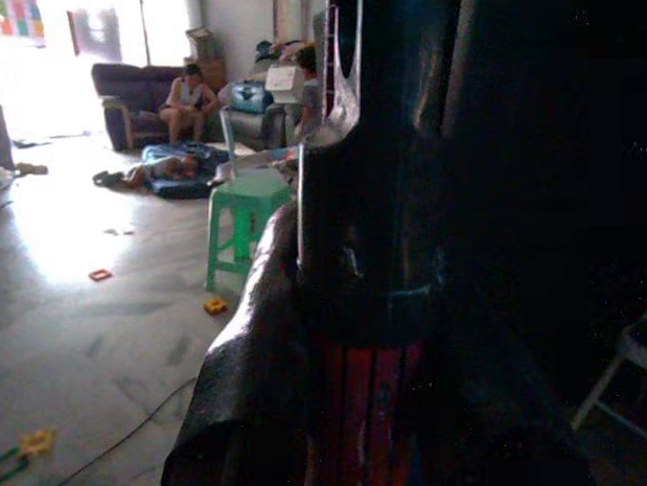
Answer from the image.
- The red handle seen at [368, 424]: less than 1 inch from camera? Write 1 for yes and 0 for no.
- 0
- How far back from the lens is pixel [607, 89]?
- 83.8 centimeters.
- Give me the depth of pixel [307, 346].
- 6.3 centimeters.
